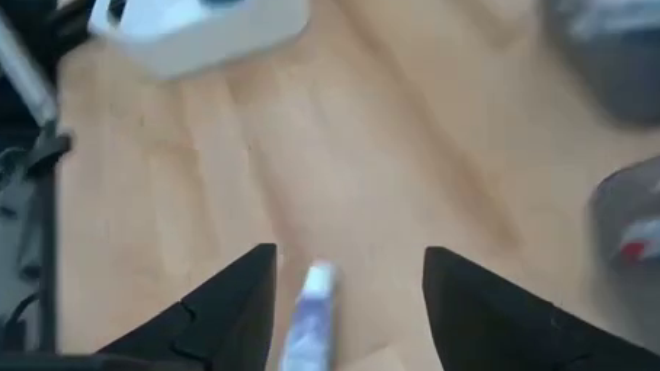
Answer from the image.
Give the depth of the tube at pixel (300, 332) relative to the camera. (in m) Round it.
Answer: 0.28 metres.
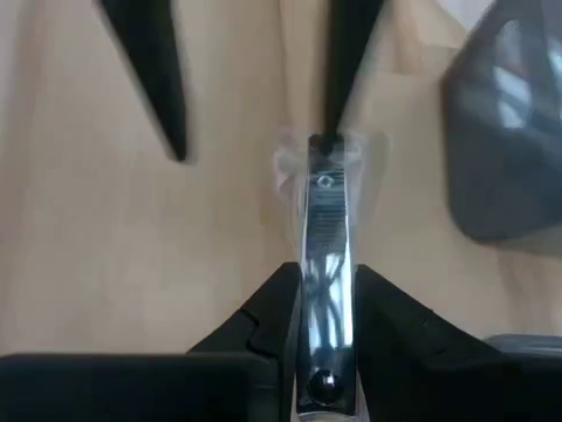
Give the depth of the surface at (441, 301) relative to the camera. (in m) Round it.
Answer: 0.19 metres.
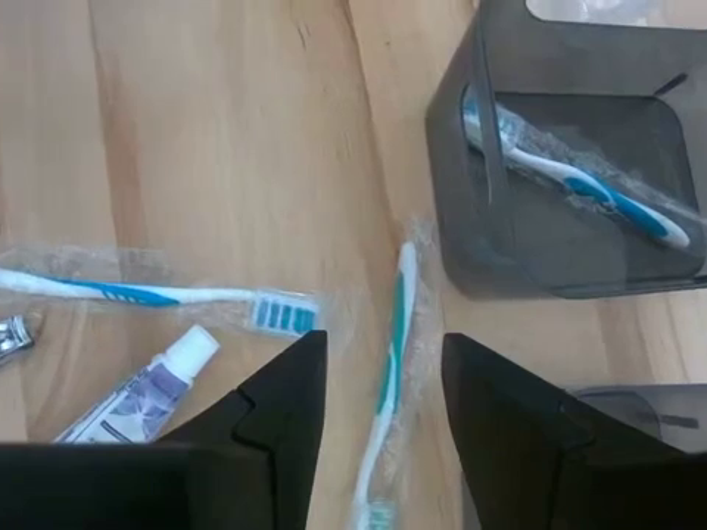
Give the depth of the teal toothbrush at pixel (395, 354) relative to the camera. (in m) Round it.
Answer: 0.24 metres.
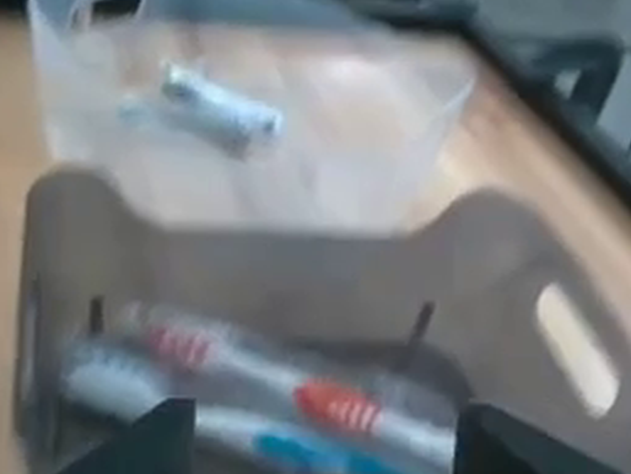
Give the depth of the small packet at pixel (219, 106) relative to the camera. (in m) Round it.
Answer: 0.48 metres.
